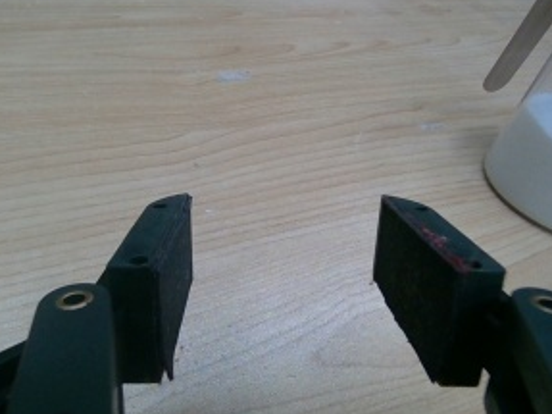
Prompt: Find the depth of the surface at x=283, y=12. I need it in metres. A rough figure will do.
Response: 0.36 m

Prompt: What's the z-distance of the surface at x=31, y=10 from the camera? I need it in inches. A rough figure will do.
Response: 11 in

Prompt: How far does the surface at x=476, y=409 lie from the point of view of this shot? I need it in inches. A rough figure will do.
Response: 5 in

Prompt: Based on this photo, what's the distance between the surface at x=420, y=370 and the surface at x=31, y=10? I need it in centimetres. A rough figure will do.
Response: 33 cm

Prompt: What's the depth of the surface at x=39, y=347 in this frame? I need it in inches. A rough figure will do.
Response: 2 in

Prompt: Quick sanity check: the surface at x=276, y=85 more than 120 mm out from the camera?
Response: yes

